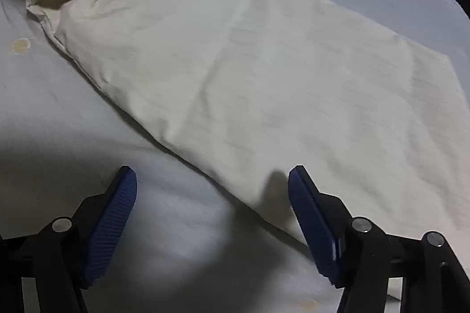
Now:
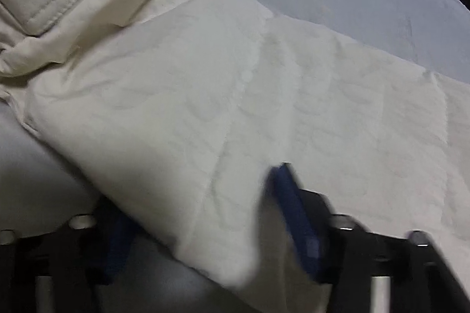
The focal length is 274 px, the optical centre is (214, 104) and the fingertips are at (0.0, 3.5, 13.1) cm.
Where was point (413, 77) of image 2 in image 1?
[384, 37]
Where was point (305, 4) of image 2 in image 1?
out of view
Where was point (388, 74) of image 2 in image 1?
[361, 32]
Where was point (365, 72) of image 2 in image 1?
[340, 27]
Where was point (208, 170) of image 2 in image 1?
[199, 79]
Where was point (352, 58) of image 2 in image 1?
[328, 14]
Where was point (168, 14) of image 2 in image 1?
out of view
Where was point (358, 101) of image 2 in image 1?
[331, 49]
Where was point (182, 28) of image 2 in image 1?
out of view
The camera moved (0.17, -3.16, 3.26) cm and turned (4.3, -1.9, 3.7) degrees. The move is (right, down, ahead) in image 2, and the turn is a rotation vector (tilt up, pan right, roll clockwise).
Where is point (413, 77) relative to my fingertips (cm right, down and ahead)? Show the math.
In image 1: (384, 37)
Lens distortion: too large to triangulate
Depth ≈ 13.9 cm
Right of the camera ≈ 12.6 cm
Down from the camera ≈ -1.7 cm
From the fingertips = (right, down, depth) - fingertips = (12.6, -1.7, 13.9) - (0.0, 3.5, 13.1) = (12.6, -5.2, 0.8) cm
Between the fingers? no
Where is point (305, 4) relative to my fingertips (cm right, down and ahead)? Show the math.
In image 1: out of view, so can't triangulate
Depth ≈ 25.6 cm
Right of the camera ≈ 9.3 cm
Down from the camera ≈ -10.2 cm
From the fingertips = (right, down, depth) - fingertips = (9.3, -10.2, 25.6) - (0.0, 3.5, 13.1) = (9.3, -13.7, 12.5) cm
Between the fingers? no
